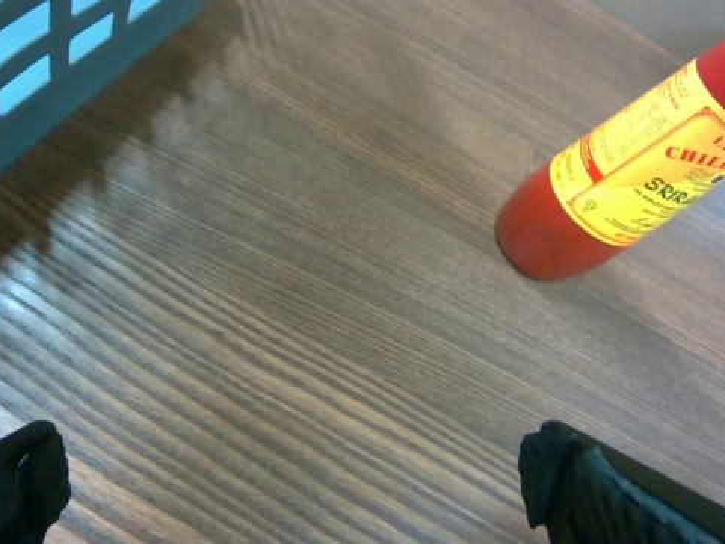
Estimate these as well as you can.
Prompt: I'm the arm. In my wrist camera, how far is the bottle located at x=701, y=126 above or below where I'm pointing (millimeters)?
Response: Jog 40 millimeters up.

Prompt: Please estimate how far the bottle lies ahead of the gripper tips along its pointing axis. (in millimeters)
Response: Roughly 128 millimeters.

Prompt: State the lateral offset of the bottle with respect to the gripper tips. (in millimeters)
Response: Just about 158 millimeters right.

